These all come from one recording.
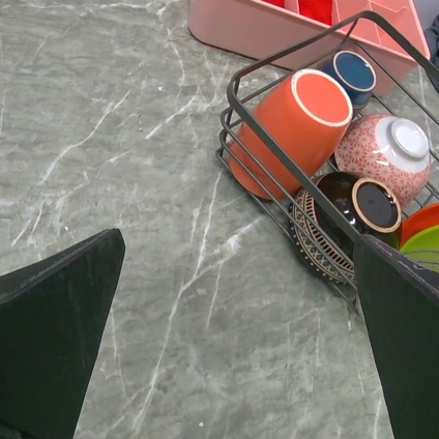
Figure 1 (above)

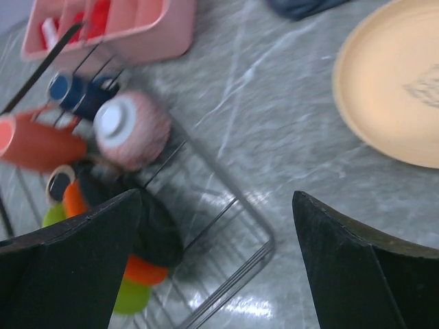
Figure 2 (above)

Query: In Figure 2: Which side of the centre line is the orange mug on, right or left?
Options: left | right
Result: left
